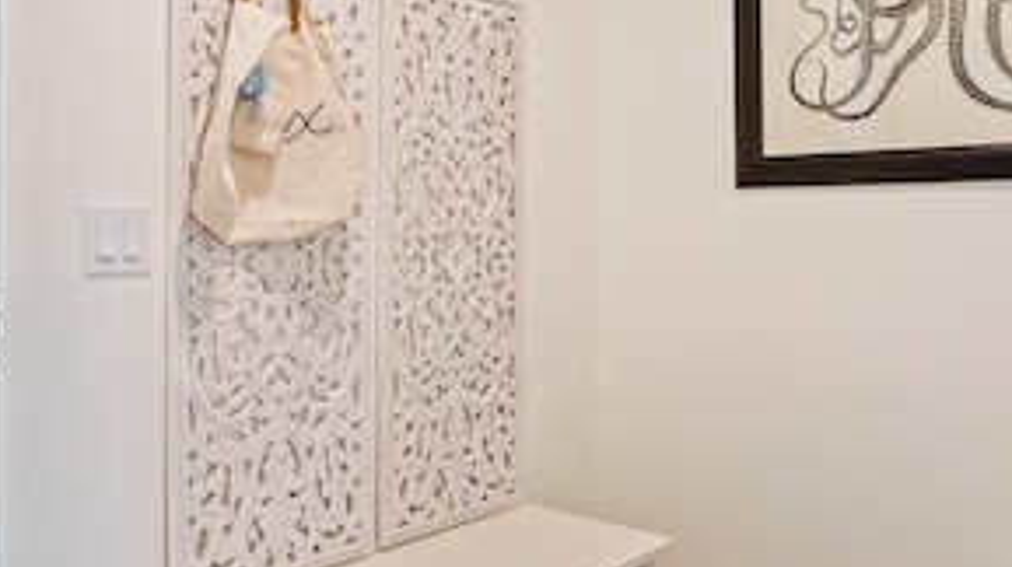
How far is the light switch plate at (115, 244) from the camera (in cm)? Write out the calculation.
Opposite edges: (115, 201), (115, 277)
Real size ≈ 12.4 cm
Size in pixels = 277 − 201 = 76 px
Focal length ≈ 980 px
Distance = focal length × real size / size in pixels = 980 × 12.4 / 76 = 159.9 cm
